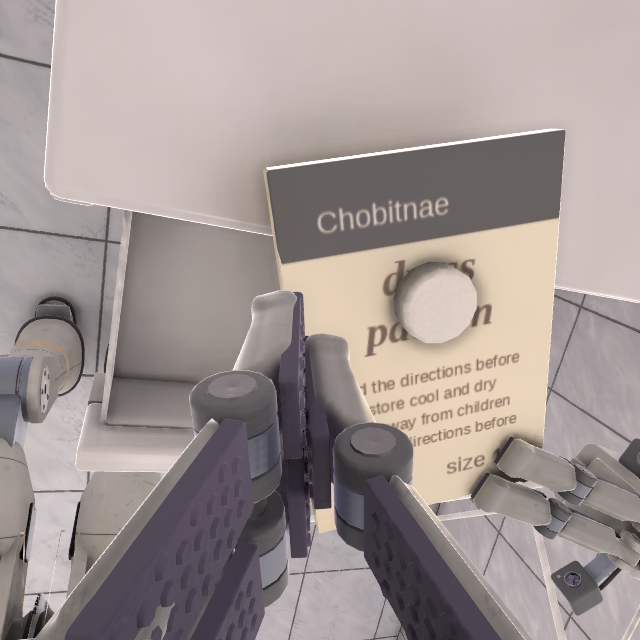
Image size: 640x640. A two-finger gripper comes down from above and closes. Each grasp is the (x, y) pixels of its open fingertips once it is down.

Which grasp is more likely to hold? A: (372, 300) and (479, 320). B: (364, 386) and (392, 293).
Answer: A

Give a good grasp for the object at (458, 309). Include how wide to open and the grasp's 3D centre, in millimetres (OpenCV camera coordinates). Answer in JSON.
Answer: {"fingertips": [[392, 347], [472, 248]], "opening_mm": 60, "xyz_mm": [54, -10, 248]}

